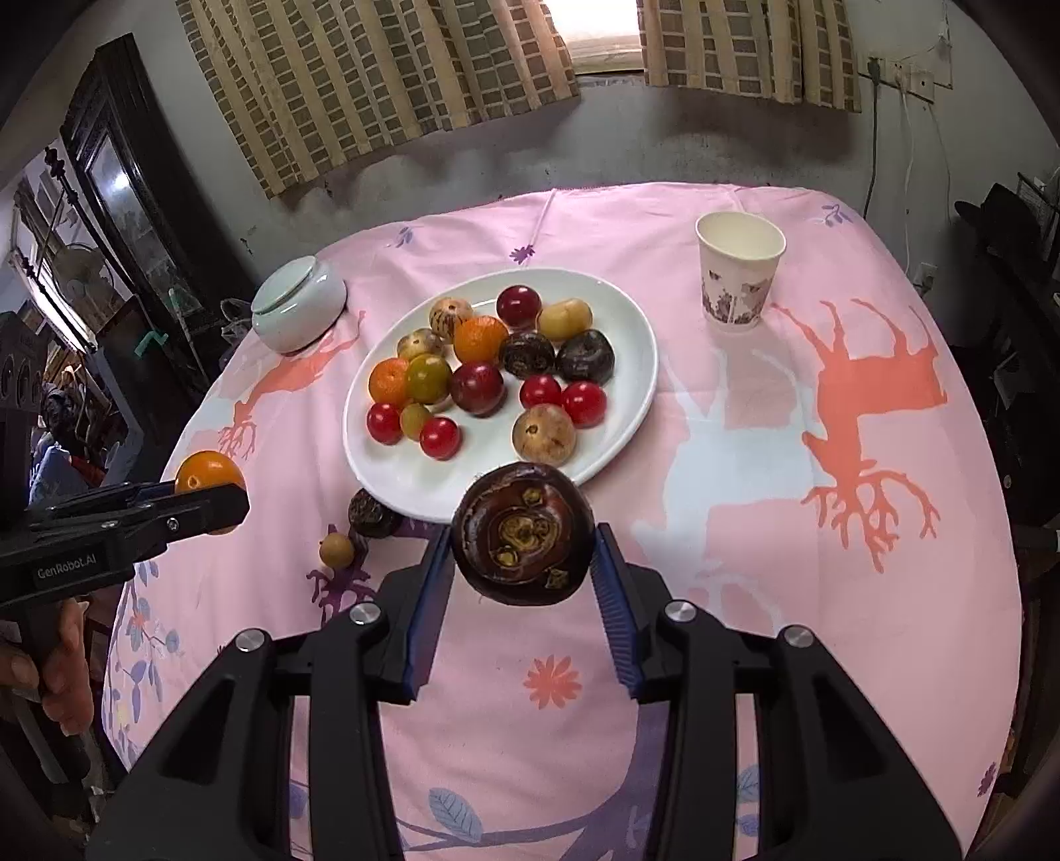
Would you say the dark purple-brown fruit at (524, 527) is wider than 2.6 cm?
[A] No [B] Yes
B
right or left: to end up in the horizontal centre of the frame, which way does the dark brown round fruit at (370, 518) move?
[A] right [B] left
A
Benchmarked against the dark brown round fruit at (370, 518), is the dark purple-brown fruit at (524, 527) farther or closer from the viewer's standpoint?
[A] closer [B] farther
A
